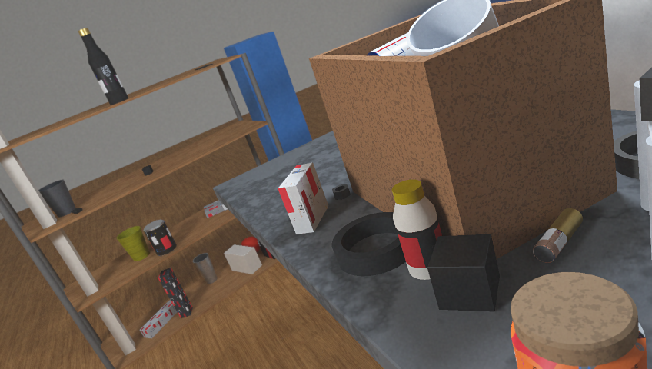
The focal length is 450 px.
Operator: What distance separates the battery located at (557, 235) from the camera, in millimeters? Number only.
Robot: 441
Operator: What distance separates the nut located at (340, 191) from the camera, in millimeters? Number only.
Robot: 713
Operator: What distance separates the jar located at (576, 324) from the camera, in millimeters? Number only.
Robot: 235
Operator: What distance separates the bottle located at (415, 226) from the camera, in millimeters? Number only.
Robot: 449
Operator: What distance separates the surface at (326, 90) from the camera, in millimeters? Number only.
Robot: 638
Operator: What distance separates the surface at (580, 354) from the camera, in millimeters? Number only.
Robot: 224
